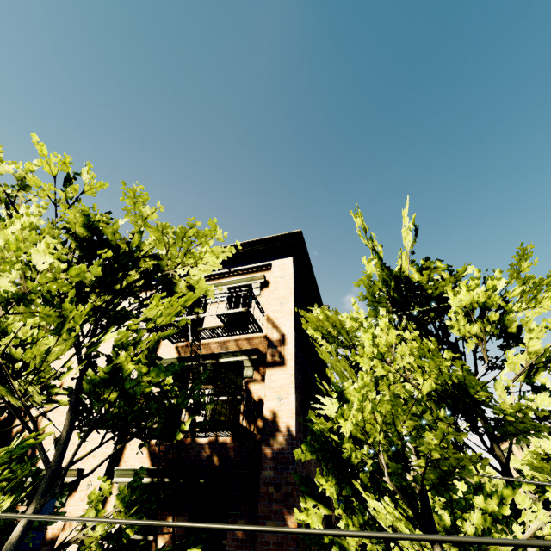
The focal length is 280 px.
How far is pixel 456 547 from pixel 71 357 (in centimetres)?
735

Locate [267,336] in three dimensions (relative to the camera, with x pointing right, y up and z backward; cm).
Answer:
(-26, -194, -881)

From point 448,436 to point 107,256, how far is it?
6033 mm

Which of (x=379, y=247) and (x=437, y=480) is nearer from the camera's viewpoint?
(x=437, y=480)

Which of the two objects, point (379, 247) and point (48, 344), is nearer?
point (48, 344)

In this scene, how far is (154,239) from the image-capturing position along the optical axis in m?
5.23

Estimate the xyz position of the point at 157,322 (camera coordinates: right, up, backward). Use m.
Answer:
(-1.55, -0.61, -3.60)

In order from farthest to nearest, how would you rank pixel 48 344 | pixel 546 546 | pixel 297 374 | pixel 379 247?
pixel 297 374
pixel 379 247
pixel 48 344
pixel 546 546

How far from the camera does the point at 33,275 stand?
4168 mm

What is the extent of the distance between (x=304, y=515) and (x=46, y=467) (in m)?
3.84

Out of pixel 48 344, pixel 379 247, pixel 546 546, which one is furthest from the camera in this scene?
pixel 379 247

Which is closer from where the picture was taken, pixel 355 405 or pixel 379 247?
pixel 355 405

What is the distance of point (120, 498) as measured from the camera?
16.9ft

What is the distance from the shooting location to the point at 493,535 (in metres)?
4.47

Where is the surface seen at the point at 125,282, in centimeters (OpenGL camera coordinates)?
(-349, -17, -641)

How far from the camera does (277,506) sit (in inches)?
227

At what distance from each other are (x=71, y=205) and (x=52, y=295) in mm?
1979

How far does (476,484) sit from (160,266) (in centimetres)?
729

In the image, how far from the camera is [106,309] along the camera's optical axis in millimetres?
5477

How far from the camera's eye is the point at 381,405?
14.6ft

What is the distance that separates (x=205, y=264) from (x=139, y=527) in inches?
202

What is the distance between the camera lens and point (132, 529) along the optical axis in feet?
15.9

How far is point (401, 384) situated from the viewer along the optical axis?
198 inches
